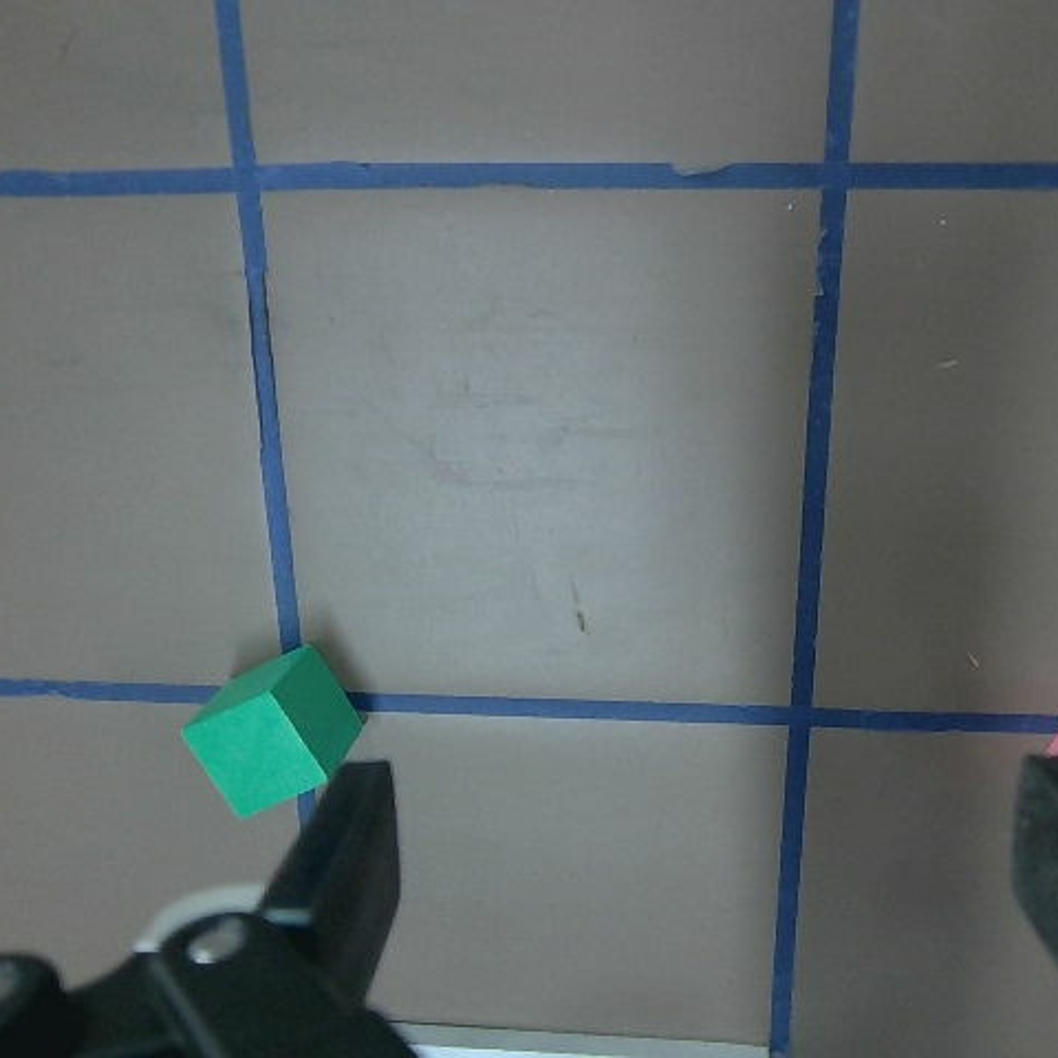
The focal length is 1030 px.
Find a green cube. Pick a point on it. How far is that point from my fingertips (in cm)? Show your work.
Where the fingertips would meet: at (704, 776), depth ≈ 15.9 cm
Green cube: at (276, 728), depth ≈ 44.0 cm
Forward = object depth - fingertip depth = 44.0 - 15.9 = 28.1 cm
Right of the fingertips ≈ -16.2 cm
Down from the fingertips ≈ 4.8 cm
Distance = √(forward² + right² + down²) = √(28.1² + (-16.2)² + 4.8²) = 32.8 cm
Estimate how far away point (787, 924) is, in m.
0.51
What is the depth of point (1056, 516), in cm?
44.1
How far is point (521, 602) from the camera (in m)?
0.47
